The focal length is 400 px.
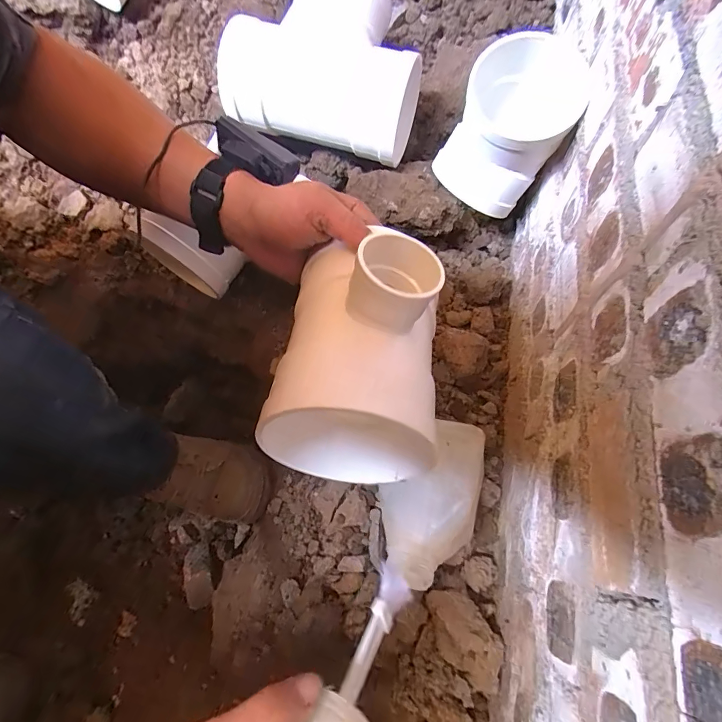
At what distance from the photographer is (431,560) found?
33.2 centimetres

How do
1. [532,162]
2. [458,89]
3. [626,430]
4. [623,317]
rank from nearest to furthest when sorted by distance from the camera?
[626,430]
[623,317]
[532,162]
[458,89]

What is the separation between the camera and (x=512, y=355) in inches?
18.83

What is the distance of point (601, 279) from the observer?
0.31 m

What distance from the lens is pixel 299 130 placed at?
0.50m

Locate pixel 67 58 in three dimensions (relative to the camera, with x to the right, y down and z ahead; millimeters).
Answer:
(-230, -237, 312)

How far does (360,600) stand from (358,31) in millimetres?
627

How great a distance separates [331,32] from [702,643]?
0.62 meters

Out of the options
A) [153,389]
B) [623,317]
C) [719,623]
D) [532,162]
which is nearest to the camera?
[719,623]

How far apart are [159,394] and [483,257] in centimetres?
53.4

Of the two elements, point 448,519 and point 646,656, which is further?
point 448,519

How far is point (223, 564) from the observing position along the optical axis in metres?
0.55

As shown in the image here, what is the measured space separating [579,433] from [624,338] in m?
0.08

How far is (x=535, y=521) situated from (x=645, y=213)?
0.25 m

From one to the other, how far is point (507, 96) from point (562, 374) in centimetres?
37.5

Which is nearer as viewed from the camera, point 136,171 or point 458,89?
point 136,171

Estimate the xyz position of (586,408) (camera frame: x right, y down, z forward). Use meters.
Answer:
(0.163, 0.035, 0.289)

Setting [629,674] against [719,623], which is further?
[629,674]

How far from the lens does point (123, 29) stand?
0.57 m

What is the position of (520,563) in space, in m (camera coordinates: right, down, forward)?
(0.141, 0.179, 0.354)

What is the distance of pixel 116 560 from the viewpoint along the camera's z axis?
0.62 meters

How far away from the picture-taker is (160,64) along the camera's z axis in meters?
0.55

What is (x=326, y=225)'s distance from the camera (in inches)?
11.40
